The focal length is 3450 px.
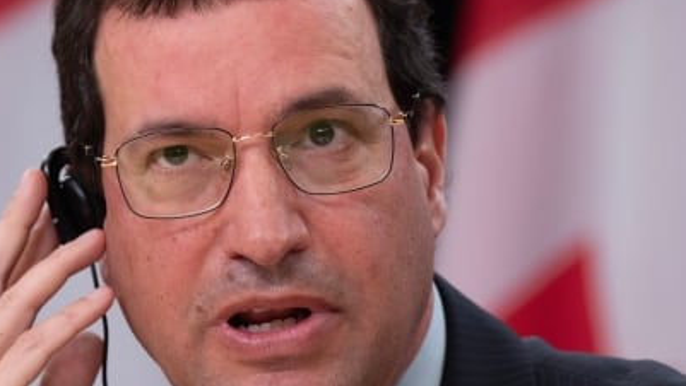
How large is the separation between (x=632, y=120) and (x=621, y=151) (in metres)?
0.06

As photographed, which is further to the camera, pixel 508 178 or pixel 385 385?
pixel 508 178

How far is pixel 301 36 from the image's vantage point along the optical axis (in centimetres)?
414

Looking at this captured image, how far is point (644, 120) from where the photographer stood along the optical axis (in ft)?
21.8

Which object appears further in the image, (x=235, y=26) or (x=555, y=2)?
(x=555, y=2)

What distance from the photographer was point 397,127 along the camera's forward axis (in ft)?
14.1

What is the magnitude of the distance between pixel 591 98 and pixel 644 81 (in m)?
0.17

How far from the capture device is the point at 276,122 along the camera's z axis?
4087mm

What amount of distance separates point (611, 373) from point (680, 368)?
1946 mm

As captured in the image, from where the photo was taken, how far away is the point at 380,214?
4132 mm

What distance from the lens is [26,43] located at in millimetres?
7424

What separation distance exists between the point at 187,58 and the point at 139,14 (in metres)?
0.15

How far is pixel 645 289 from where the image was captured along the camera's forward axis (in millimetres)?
6554

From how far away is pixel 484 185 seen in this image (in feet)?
22.3

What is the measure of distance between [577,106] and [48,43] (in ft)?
4.16

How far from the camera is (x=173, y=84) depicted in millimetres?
4147

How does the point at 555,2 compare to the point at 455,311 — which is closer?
the point at 455,311

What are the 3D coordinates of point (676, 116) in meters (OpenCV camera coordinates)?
(0.63, -0.14, 6.60)

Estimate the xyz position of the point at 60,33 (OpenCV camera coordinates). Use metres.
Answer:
(-0.38, -0.21, 4.60)

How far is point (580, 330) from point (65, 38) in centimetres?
232

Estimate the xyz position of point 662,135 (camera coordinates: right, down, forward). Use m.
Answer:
(0.61, -0.11, 6.59)
